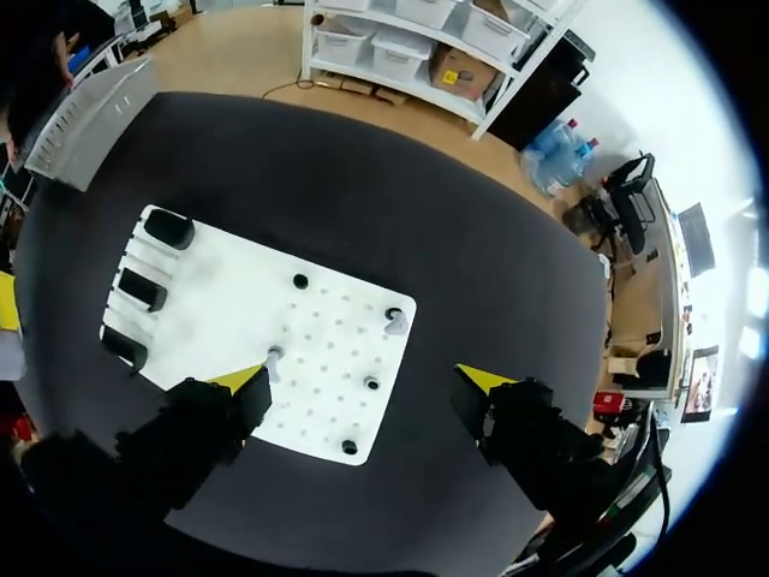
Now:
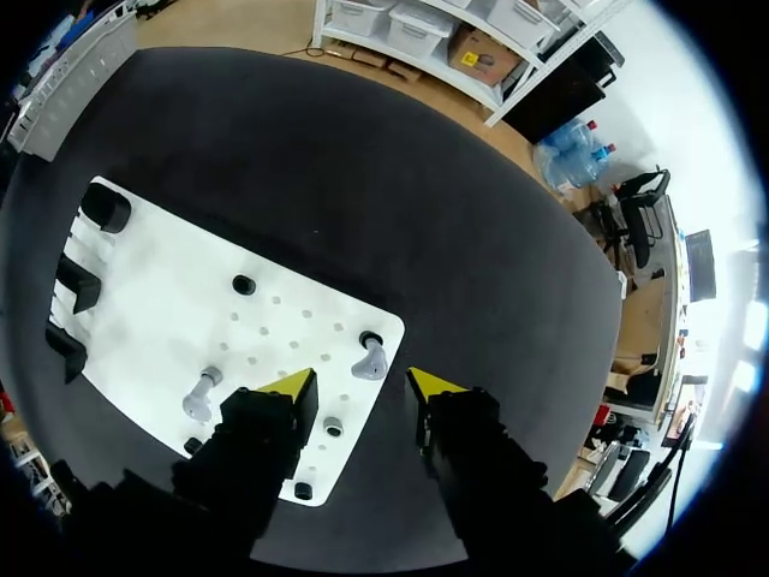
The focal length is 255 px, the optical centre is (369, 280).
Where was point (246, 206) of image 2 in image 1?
[293, 227]
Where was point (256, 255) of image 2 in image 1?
[306, 260]
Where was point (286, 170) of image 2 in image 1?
[319, 199]
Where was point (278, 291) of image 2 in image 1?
[324, 285]
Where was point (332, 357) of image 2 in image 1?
[366, 329]
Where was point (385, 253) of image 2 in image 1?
[396, 253]
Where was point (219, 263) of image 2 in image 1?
[276, 268]
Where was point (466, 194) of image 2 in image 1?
[451, 206]
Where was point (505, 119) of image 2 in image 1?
[490, 131]
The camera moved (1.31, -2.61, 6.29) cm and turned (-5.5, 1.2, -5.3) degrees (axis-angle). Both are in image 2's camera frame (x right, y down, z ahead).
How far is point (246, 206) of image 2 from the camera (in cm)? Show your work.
In image 1: (293, 227)
Lens distortion: too large to triangulate
Depth: about 14.8 cm
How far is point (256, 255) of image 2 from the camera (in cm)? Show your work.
In image 1: (306, 260)
Lens distortion: too large to triangulate
Depth: about 14.1 cm
